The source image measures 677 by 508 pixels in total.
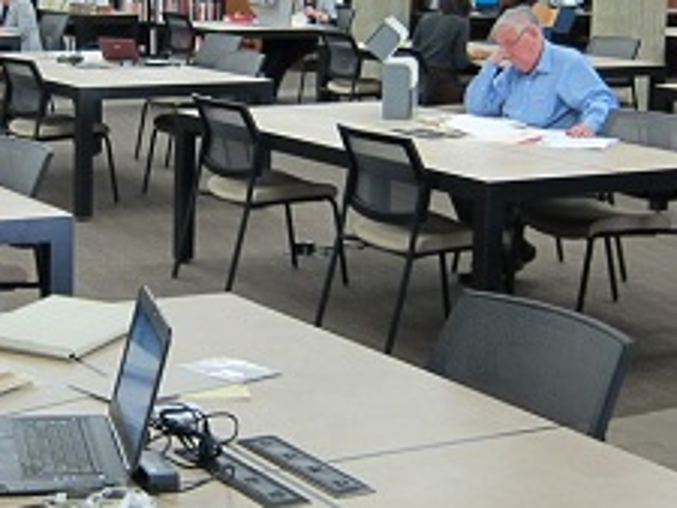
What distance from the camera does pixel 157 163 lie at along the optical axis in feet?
36.1

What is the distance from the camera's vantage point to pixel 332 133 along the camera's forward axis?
6.92 metres

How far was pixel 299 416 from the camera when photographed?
2899mm

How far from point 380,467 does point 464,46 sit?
8763mm

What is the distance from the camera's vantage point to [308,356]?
3317 millimetres

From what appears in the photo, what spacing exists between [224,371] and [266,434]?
0.38 meters

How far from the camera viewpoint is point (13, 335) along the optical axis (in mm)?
3238

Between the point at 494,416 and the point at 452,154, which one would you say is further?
the point at 452,154

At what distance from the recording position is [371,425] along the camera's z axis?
2.86m

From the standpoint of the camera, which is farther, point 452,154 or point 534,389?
point 452,154

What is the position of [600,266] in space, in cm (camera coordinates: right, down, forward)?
(118, 6, 791)

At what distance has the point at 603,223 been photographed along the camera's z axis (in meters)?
6.31

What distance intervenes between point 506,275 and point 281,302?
1.33m

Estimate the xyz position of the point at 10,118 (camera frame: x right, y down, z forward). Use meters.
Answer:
(-1.83, -0.76, 9.42)

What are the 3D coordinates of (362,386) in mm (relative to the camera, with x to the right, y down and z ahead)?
(43, 241, 3108)

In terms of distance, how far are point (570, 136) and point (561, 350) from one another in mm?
3616

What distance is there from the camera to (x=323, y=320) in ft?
22.0

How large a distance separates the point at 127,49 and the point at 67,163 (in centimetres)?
98

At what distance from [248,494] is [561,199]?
414cm

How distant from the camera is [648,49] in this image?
14.4 m
